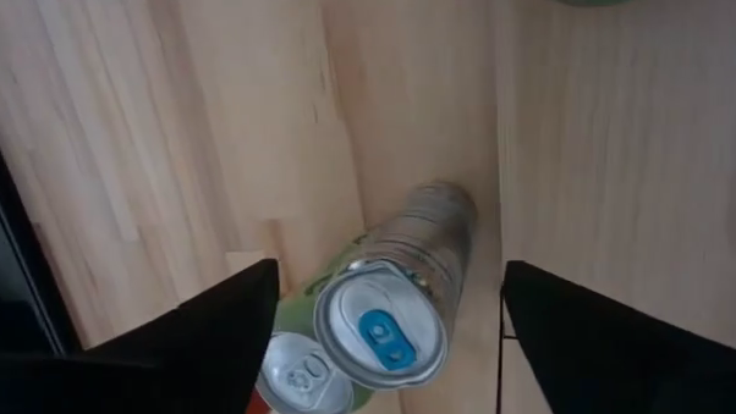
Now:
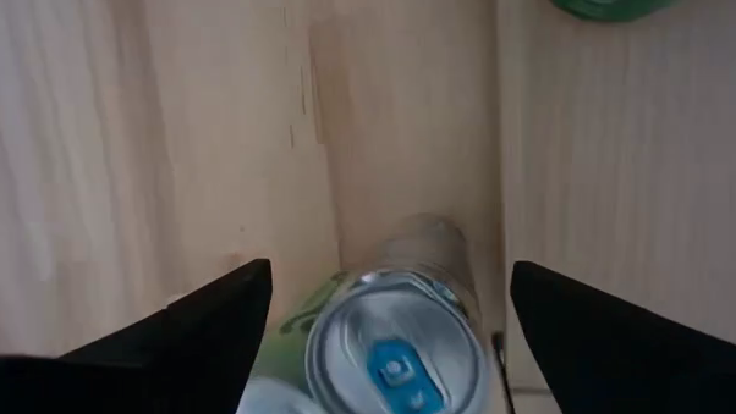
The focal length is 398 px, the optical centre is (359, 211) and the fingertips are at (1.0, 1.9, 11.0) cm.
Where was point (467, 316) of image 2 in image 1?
[432, 296]
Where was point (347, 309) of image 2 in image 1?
[341, 287]
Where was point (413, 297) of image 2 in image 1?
[391, 279]
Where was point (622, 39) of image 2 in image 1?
[614, 21]
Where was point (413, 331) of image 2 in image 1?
[392, 304]
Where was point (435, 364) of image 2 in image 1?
[409, 329]
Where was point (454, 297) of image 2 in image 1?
[422, 281]
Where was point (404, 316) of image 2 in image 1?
[384, 294]
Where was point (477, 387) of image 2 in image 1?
[441, 349]
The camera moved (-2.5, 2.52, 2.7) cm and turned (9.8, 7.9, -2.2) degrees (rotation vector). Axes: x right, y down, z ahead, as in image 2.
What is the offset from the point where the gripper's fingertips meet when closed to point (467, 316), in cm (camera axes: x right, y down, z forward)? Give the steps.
Same point in image 1: (432, 296)
Lens distortion: small
With the camera's turn undone = (432, 296) rotated by (-9.8, -7.9, 2.2) degrees = (374, 371)
Parallax in x = 374 - 467 = -93 px
Pixels from centre = 374 - 359 = 15 px
Depth = (focal length × move right - pixels from centre × move ahead) / parallax = (398 × (-2.5) - 15 × 2.7) / (-93) = (-995 - 40.5) / (-93) = -1035.5 / (-93) = 11.1 cm
Right of the camera = (x - centre x) × depth / focal length = (467 - 359) × 11.1 / 398 = 3.0 cm
Down from the camera = (y - centre y) × depth / focal length = (316 - 211) × 11.1 / 398 = 2.9 cm
Offset = (right, down, depth) - fingertips = (3.0, 2.9, 11.1) - (1.0, 1.9, 11.0) = (2.0, 1.0, 0.1) cm
Is that point where the fingertips would close? maybe
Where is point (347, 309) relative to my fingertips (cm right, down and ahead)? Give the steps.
Same point in image 1: (341, 287)
Lens distortion: small
With the camera's turn undone = (341, 287) rotated by (-9.8, -7.9, 2.2) degrees = (278, 361)
Parallax in x = 278 - 347 = -69 px
Pixels from centre = 278 - 359 = -81 px
Depth = (focal length × move right - pixels from centre × move ahead) / parallax = (398 × (-2.5) - (-81) × 2.7) / (-69) = (-995 - (-218.7)) / (-69) = -776.3 / (-69) = 11.3 cm
Right of the camera = (x - centre x) × depth / focal length = (347 - 359) × 11.3 / 398 = -0.3 cm
Down from the camera = (y - centre y) × depth / focal length = (309 - 211) × 11.3 / 398 = 2.8 cm
Offset = (right, down, depth) - fingertips = (-0.3, 2.8, 11.3) - (1.0, 1.9, 11.0) = (-1.3, 0.9, 0.3) cm
Is that point where the fingertips would close? yes
